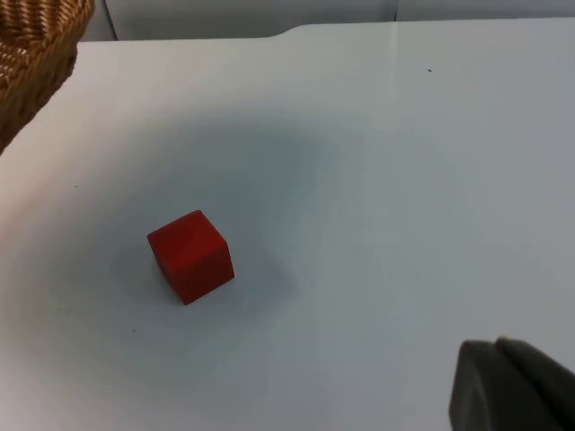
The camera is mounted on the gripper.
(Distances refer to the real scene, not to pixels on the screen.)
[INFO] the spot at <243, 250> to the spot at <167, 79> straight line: 30.3 cm
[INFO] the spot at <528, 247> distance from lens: 48.8 cm
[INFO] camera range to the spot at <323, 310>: 45.8 cm
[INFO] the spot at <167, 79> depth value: 69.4 cm
